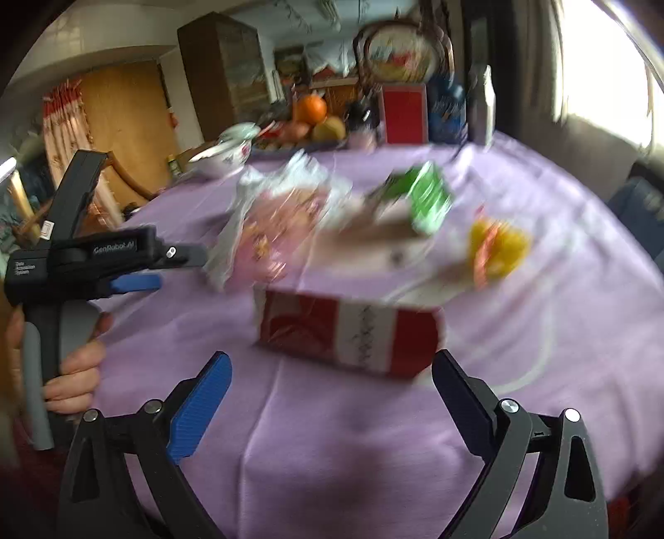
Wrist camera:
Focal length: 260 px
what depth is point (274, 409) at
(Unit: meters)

0.134 meters

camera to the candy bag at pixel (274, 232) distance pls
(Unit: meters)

0.206 meters

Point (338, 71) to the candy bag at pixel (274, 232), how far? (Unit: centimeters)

517.8 centimeters

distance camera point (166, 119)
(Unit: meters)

1.690 meters

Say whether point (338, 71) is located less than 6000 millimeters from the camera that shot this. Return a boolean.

true

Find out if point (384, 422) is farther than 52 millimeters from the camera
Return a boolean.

true

